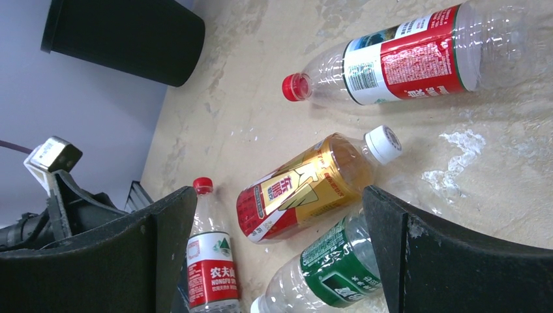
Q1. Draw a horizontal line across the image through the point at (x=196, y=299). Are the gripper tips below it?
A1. No.

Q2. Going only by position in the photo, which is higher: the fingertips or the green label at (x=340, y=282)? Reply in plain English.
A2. The fingertips are higher in the photo.

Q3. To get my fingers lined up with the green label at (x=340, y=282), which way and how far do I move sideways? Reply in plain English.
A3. I'd say 47 mm right.

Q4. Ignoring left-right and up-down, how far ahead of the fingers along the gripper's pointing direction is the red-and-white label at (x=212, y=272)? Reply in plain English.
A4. Something like 34 mm.

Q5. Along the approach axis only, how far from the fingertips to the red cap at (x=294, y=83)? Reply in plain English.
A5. 190 mm ahead.

